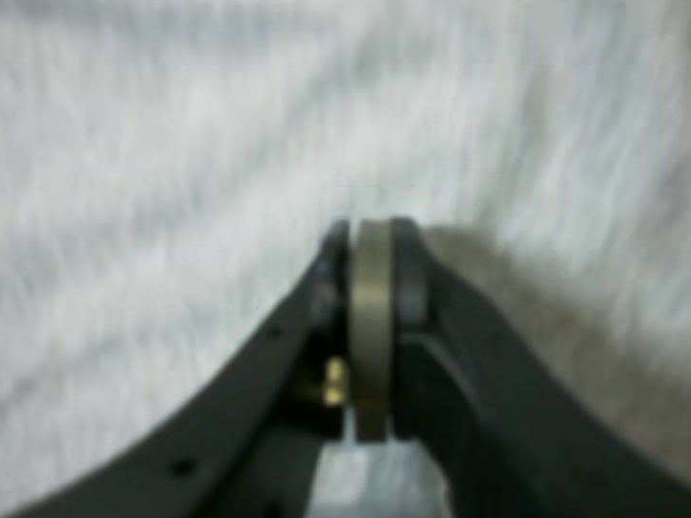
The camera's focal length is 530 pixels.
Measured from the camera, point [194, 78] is 0.158 metres away.
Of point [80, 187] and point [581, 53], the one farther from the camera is point [80, 187].
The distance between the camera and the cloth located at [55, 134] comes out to 0.174 metres.
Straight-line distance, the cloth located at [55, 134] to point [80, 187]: 0.019 metres.
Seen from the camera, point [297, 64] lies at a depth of 0.148 metres.
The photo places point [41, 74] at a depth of 0.174 metres.
